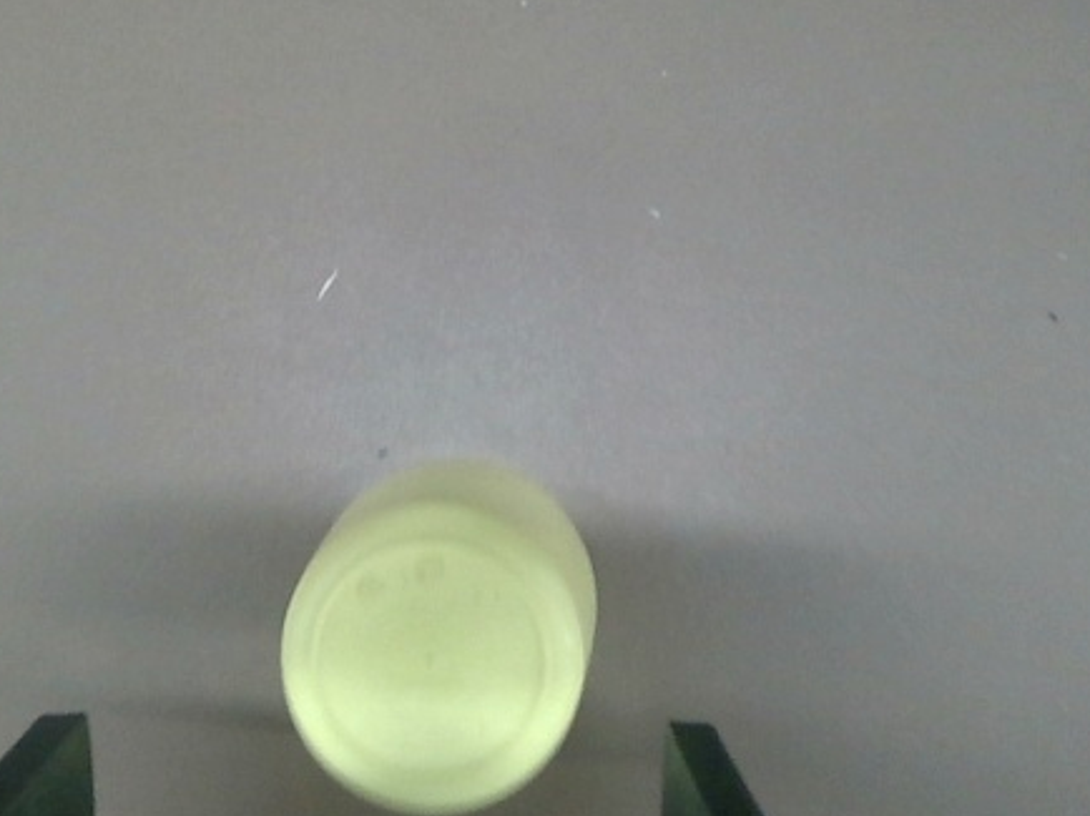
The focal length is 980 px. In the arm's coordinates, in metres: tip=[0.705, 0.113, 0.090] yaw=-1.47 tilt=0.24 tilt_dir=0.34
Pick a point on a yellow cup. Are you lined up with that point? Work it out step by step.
Yellow cup: pixel (438, 636)
Spot straight below the gripper: (393, 734)
Error right in the image: about 0.009 m
Error up in the image: about 0.017 m
Image right, in the arm's axes = (cos(yaw), sin(yaw)) = (cos(-1.47), sin(-1.47)) = (0.101, -0.995)
Image up, in the arm's axes = (-sin(yaw), cos(yaw)) = (0.995, 0.101)
Move = error right * image right + error up * image up = 0.009 * (0.101, -0.995) + 0.017 * (0.995, 0.101) = (0.018, -0.007) m
Goal = tip + move = (0.705, 0.113) + (0.018, -0.007) = (0.723, 0.106) m
Distance to move = sqrt(0.018^2 + (-0.007)^2) = 0.019 m
Lined up (within 0.02 m)? 0.019 < 0.02, so yes
